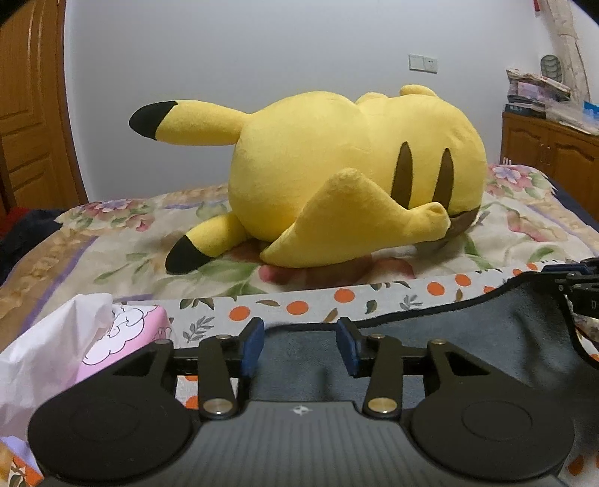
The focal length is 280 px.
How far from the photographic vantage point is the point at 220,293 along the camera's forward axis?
321 millimetres

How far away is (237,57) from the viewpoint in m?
1.052

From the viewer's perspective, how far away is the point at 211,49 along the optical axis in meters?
1.011

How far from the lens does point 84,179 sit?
1.230 m

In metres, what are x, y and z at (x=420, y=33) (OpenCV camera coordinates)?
(0.623, -1.190, 1.004)

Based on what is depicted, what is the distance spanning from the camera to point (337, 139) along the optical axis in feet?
0.991

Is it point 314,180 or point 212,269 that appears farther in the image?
point 212,269

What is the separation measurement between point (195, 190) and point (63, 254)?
0.374m

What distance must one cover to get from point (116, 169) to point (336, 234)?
5.057 feet

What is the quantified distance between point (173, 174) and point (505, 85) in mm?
2048

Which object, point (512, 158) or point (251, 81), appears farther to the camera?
point (512, 158)

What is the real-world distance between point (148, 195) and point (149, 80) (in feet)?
2.121

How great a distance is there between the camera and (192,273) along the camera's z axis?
14.47 inches

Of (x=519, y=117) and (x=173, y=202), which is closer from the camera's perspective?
(x=173, y=202)

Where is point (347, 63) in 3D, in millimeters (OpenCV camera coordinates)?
(221, -957, 1106)

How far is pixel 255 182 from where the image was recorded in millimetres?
311

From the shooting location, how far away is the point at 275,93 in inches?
46.09
